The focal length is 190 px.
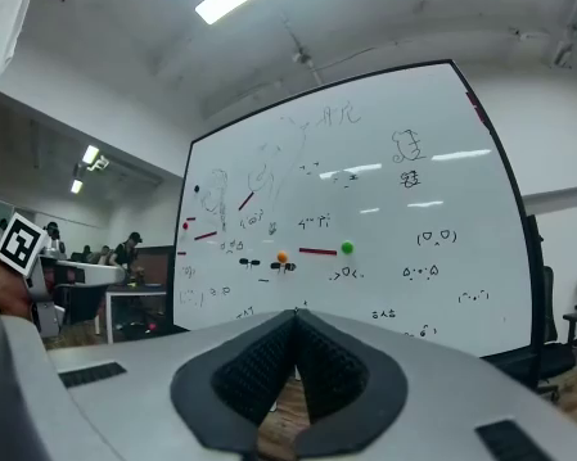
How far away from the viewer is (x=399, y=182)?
17.29 inches

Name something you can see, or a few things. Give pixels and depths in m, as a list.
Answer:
- whiteboard (359, 224): 0.471 m

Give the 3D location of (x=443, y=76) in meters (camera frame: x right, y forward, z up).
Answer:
(0.491, 0.398, 0.480)

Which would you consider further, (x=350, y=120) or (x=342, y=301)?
(x=350, y=120)

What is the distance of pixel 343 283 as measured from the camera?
0.465 meters

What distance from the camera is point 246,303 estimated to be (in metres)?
0.585

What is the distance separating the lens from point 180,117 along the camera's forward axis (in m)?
2.238

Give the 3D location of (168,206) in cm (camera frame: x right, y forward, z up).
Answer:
(-202.4, 299.1, 38.7)

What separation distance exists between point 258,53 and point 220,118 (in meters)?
1.131

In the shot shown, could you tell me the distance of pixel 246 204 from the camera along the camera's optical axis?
2.149ft

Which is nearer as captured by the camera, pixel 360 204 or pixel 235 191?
pixel 360 204

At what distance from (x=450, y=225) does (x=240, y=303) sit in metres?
0.618

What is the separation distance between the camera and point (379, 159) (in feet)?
1.542

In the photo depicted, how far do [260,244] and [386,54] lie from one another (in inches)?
95.53

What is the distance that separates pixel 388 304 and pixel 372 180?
0.313 metres

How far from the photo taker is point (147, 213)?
126.41 inches

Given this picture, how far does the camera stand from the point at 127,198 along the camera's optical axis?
3503 millimetres

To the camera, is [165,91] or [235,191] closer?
[235,191]
